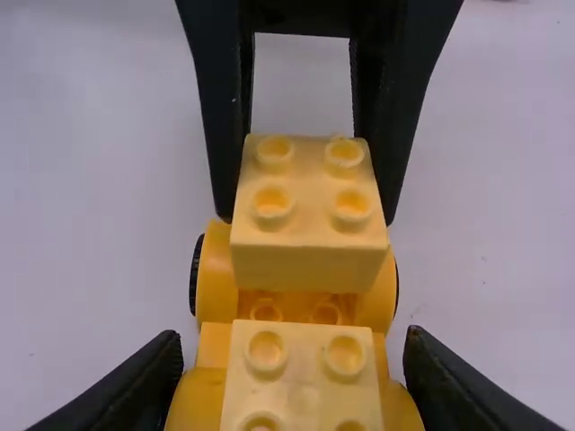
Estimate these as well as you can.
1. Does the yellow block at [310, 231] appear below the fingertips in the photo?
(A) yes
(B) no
B
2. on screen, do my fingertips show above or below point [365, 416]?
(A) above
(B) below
A
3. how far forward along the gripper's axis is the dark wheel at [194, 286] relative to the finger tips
1.3 centimeters
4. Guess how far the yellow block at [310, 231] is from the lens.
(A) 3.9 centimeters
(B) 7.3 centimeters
B
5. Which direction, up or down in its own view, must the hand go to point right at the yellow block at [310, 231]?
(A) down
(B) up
B
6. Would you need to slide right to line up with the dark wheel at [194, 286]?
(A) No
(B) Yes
A
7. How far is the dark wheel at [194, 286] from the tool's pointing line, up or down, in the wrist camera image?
up by 1.1 centimeters
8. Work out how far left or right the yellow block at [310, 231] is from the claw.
right by 0.4 centimeters
